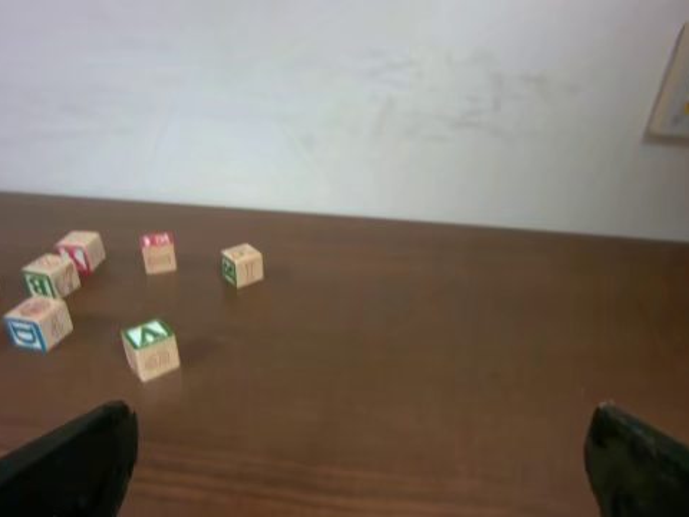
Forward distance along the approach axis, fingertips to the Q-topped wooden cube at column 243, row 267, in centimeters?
34.0cm.
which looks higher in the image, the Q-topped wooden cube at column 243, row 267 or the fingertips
The Q-topped wooden cube at column 243, row 267.
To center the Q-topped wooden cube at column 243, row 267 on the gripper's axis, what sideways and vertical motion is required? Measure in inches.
Left by 4.6in, down by 5.1in.
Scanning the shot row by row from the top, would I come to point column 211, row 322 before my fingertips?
Yes.
